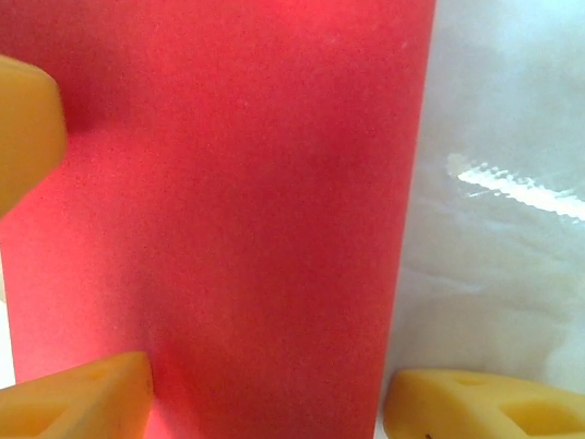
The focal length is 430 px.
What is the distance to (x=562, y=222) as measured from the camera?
6.8cm

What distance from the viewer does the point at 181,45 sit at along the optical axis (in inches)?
2.68

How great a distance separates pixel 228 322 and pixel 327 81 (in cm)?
4.8

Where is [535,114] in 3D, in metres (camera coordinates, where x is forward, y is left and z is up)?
(0.064, -0.036, 0.016)

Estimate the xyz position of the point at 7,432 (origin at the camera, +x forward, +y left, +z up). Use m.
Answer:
(0.068, 0.046, -0.034)

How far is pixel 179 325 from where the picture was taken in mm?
85

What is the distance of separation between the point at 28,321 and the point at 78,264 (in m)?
0.021

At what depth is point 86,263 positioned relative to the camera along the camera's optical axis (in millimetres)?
86

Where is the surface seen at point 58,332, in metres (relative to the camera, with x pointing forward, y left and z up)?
(0.093, 0.052, -0.025)

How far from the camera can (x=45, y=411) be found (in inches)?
2.75

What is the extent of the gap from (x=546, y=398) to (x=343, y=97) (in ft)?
0.193

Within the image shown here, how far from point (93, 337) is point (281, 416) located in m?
0.043

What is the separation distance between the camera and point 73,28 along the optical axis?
2.82 inches

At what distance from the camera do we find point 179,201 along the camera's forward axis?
3.02 inches

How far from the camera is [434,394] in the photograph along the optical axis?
7.6cm

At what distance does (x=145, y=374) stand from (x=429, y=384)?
5.7cm

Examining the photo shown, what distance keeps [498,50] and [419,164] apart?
20 mm

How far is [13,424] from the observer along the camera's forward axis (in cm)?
6.9
